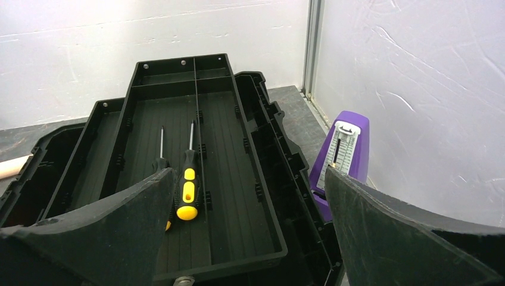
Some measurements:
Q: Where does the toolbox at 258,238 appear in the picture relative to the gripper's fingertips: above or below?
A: below
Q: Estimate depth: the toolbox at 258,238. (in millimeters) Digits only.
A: 225
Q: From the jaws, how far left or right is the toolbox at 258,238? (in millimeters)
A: right 8
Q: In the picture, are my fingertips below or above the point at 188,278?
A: above
